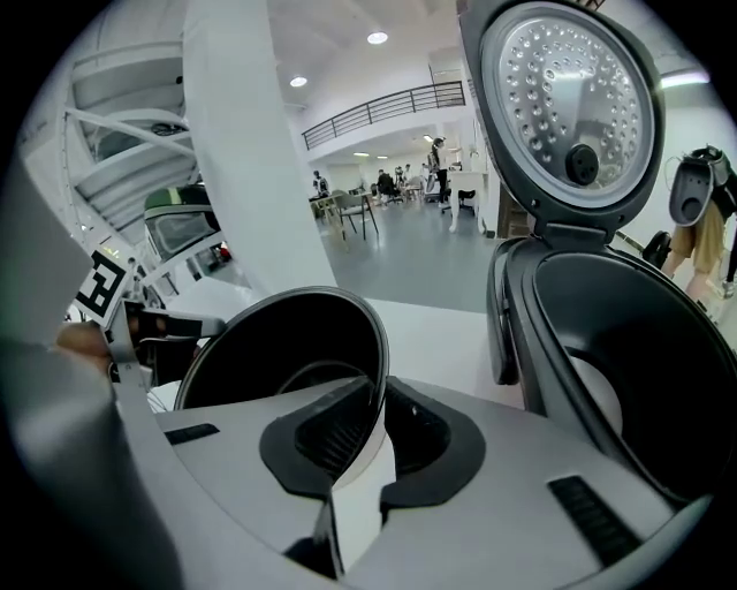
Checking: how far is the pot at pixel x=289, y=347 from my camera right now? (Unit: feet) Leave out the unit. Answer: 0.6
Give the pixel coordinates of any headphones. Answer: No headphones in this image.
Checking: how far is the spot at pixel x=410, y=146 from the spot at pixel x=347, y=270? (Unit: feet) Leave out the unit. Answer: 15.6
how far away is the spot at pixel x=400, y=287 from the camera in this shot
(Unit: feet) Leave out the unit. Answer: 5.0
